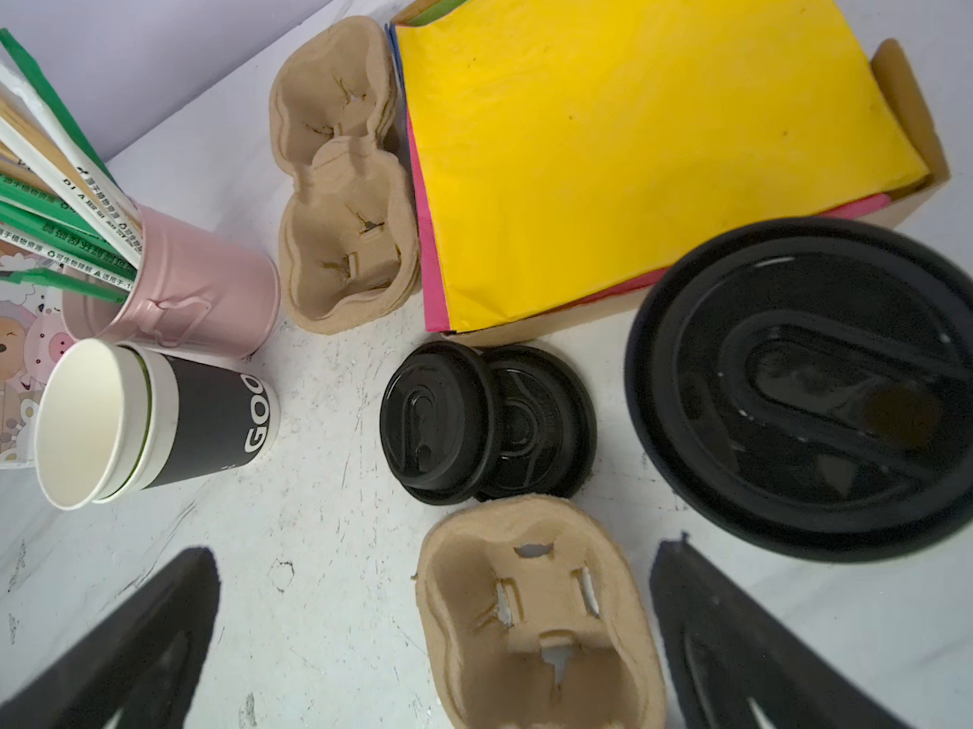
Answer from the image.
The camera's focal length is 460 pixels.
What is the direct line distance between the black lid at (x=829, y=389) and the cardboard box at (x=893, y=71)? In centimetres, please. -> In the real scene, the black lid at (x=829, y=389) and the cardboard box at (x=893, y=71) are separated by 14.7 cm, point to point.
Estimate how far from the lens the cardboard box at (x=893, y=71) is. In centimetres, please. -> The cardboard box at (x=893, y=71) appears at a camera distance of 18.2 cm.
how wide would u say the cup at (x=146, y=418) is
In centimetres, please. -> From the image, the width of the cup at (x=146, y=418) is estimated at 7.8 cm.
